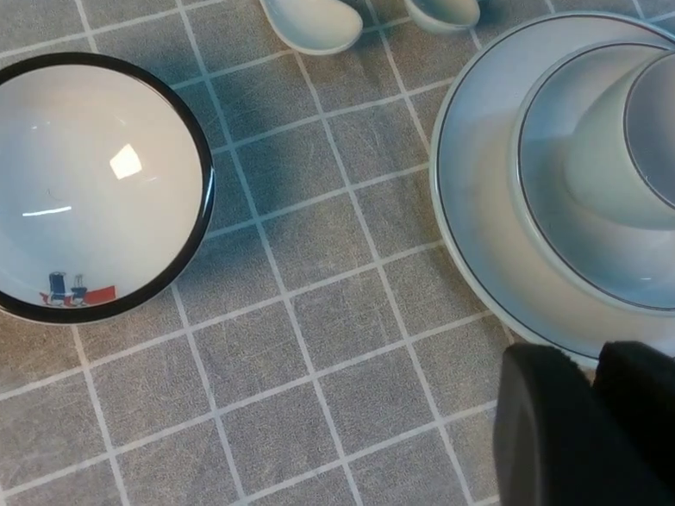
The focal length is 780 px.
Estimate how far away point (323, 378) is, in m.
0.36
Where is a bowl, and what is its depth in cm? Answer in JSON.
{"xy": [70, 171], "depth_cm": 34.7}
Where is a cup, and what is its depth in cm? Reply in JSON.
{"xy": [671, 164], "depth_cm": 31.6}
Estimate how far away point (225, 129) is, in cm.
38.7
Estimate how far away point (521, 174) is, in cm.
34.5
